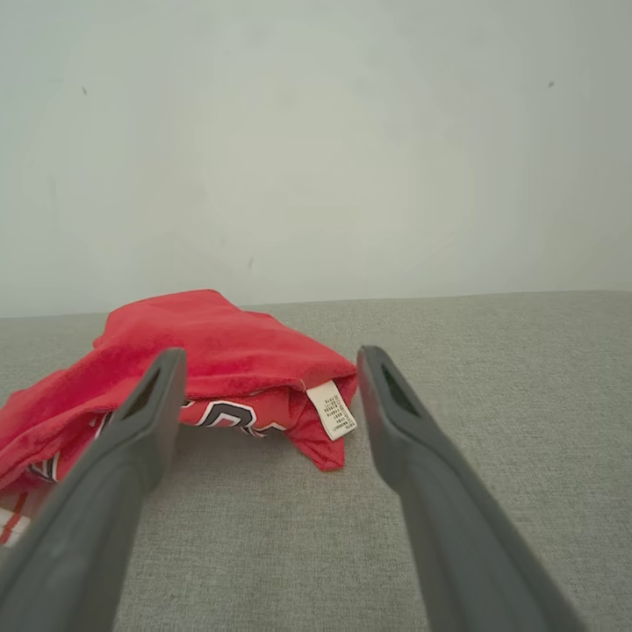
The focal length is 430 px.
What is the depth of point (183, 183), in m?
0.60
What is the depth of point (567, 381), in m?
0.31
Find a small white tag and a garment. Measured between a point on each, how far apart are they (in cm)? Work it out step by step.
Small white tag: pixel (339, 422), depth ≈ 25.6 cm
Garment: pixel (256, 362), depth ≈ 24.7 cm
Gap in the image plane ≈ 6.0 cm
Depth gap = 25.6 - 24.7 = 0.9 cm
Straight-line distance = √(gap in the image plane² + depth gap²) = √(6.0² + 0.9²) = 6.1 cm
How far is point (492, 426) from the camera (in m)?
0.28
